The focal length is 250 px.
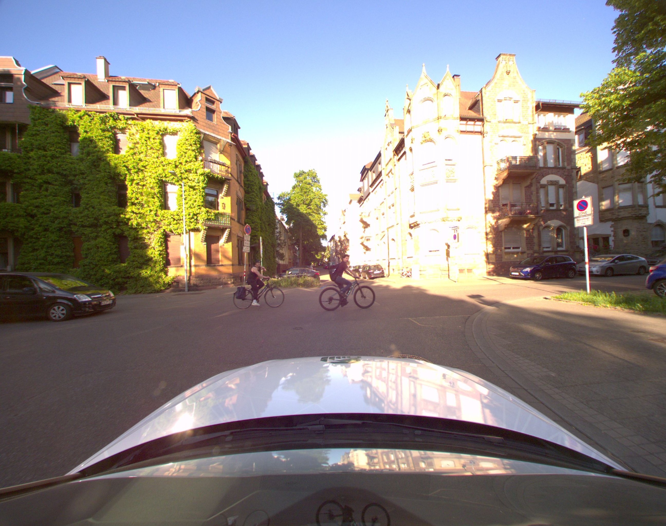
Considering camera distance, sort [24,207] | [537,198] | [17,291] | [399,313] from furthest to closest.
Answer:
[537,198] → [24,207] → [17,291] → [399,313]

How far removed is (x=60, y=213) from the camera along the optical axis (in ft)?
49.3

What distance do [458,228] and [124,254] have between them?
21793 millimetres

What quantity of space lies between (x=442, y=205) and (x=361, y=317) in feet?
50.0

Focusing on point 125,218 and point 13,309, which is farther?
point 125,218

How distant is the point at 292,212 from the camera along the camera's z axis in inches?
1483

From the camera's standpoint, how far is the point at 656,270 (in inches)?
311

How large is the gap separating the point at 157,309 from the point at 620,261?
2728 centimetres

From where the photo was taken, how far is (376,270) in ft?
79.0

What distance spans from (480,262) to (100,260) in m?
26.1

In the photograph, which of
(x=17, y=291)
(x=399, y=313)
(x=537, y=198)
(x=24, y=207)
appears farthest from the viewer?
(x=537, y=198)

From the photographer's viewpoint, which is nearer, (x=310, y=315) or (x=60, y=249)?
(x=310, y=315)

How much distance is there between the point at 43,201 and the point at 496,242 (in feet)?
101

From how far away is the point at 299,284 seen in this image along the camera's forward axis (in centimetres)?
1840

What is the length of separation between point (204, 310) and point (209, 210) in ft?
33.1

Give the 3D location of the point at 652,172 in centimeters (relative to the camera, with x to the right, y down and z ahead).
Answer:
(1516, -423, 1201)

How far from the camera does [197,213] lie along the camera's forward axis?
53.8 ft

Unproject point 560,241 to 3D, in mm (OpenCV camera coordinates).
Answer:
(19358, -1739, 21633)

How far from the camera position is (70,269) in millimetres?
15533

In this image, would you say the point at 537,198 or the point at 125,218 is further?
the point at 537,198

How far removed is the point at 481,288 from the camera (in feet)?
40.1

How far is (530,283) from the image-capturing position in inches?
562

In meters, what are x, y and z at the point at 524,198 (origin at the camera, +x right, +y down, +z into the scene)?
(15.07, -5.05, 20.07)
